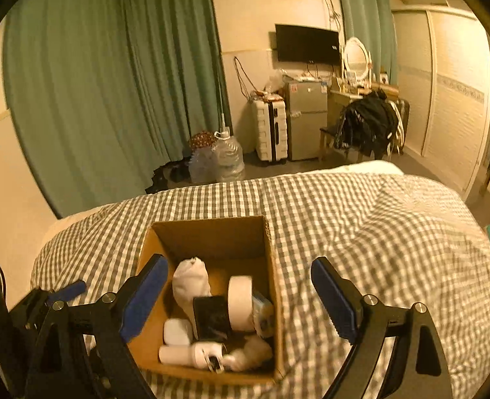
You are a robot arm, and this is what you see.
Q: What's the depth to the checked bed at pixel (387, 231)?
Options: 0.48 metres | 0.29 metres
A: 0.29 metres
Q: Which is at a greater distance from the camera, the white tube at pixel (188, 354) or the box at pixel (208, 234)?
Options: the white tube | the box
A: the box
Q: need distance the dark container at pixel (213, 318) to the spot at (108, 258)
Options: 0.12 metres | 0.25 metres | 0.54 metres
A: 0.25 metres
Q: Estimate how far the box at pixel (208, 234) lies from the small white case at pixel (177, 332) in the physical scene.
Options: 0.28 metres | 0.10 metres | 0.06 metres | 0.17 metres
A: 0.17 metres
